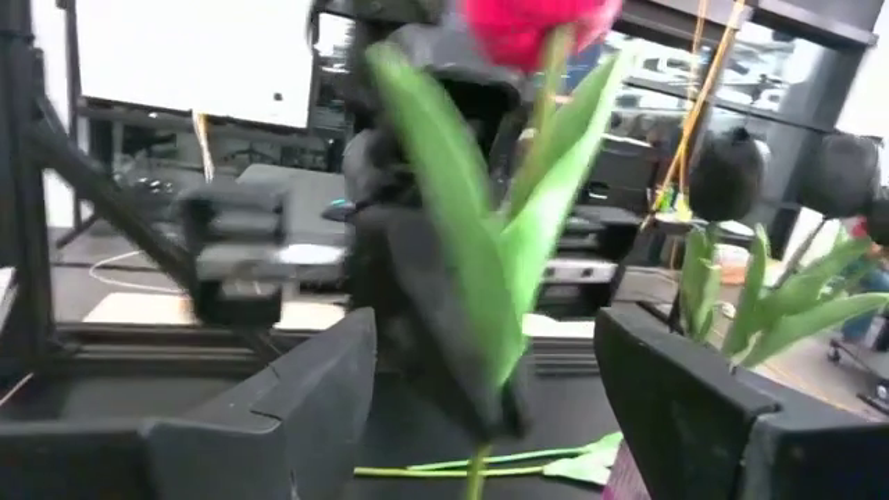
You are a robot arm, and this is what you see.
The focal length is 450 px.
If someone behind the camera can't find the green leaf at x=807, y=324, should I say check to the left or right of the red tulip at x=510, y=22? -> right
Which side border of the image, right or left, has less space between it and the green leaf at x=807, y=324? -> right
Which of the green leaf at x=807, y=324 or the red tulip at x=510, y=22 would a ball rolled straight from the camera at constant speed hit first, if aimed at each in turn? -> the red tulip
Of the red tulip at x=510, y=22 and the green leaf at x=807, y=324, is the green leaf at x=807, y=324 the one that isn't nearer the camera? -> yes
